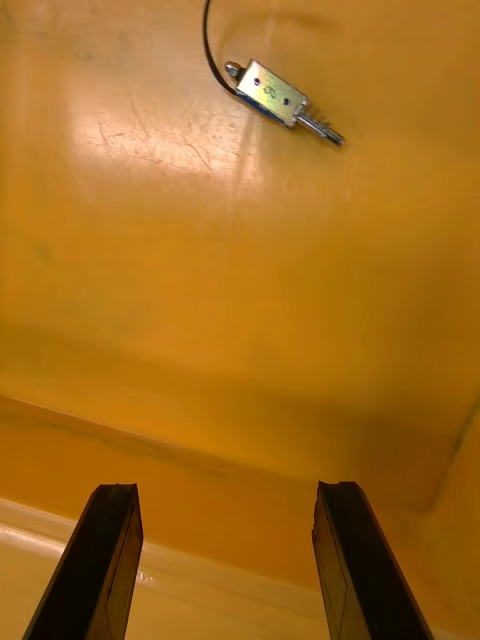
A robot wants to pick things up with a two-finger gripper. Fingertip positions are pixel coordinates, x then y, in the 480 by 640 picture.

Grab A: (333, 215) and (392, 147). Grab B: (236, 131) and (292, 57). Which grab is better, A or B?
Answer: B

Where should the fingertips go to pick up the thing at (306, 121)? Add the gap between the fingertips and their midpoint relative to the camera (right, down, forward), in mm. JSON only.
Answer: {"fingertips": [[264, 146], [311, 70]], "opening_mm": 37, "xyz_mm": [26, -91, 177]}

